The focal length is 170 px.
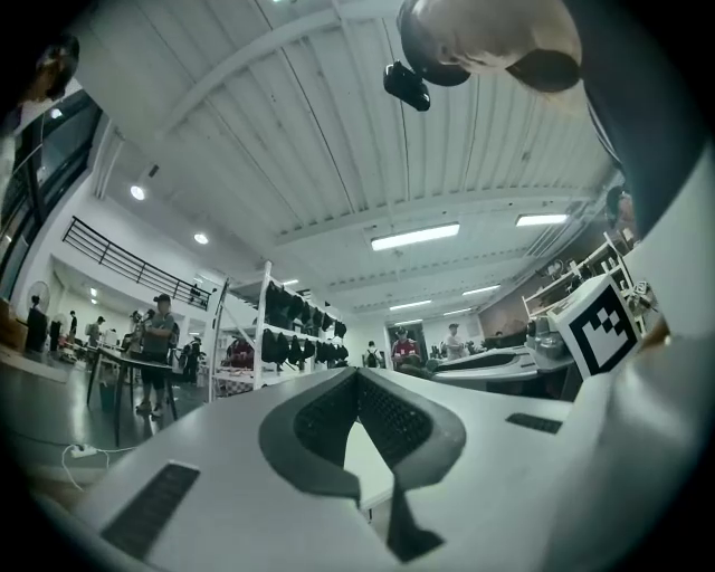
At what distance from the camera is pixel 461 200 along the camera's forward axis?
6.268ft

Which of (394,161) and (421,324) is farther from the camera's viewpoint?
(421,324)

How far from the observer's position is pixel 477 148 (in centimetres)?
136.2

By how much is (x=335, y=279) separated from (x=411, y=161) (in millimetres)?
2960

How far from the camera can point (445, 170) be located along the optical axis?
167.7 centimetres

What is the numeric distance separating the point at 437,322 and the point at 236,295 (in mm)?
5710

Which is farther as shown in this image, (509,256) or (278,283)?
(509,256)

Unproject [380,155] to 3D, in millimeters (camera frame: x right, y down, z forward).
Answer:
(245, -1366, 1506)

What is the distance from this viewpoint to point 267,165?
4.791 ft

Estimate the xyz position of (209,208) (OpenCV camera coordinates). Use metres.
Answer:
(-1.968, -1.034, 1.705)

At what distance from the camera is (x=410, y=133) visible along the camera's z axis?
4.275 ft

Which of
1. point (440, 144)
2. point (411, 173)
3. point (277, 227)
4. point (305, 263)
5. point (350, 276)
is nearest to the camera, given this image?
point (440, 144)

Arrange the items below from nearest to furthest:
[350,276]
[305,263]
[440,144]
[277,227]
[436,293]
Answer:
[440,144], [277,227], [305,263], [350,276], [436,293]

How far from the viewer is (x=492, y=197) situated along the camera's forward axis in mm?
1816

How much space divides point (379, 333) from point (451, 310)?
2.472 meters

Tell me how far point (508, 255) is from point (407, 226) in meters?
3.169

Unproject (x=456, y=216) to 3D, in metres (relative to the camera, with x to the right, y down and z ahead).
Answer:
(1.588, -1.115, 2.361)

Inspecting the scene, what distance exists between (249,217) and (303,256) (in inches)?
46.97

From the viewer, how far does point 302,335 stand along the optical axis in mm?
1759

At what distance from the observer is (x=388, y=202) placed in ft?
6.630

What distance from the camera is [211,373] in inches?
45.66

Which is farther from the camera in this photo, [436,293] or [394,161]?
[436,293]

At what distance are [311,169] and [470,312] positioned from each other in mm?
6274
